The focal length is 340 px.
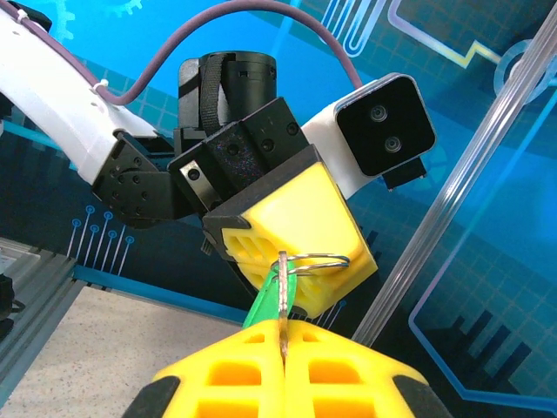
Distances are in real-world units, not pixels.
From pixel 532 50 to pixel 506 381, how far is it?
65.3 centimetres

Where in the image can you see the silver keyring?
(320,259)

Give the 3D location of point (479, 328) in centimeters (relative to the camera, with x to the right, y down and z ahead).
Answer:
(38.2, 22.2, 64.4)

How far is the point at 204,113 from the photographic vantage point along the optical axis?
23.3cm

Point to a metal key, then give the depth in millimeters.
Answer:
(283,292), 79 millimeters

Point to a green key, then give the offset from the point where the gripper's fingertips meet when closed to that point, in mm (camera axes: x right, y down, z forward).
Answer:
(264, 303), offset (-7, -4, 23)

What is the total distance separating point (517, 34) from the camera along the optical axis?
2.292ft

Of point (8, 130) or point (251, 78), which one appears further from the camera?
point (8, 130)

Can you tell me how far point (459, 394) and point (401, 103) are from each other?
0.67m

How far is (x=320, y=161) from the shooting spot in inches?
4.86

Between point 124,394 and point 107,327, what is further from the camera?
point 107,327

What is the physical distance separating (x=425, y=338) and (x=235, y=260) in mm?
741

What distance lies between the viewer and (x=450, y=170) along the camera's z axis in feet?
2.60

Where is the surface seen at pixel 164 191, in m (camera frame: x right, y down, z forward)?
(-0.083, -0.015, 0.245)

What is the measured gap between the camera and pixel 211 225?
0.471ft

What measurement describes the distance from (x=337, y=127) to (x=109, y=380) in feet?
1.77

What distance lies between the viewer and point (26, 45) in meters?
0.28

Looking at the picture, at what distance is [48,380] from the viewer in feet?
1.57

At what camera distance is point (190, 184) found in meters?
0.17

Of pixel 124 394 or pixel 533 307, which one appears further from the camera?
pixel 533 307
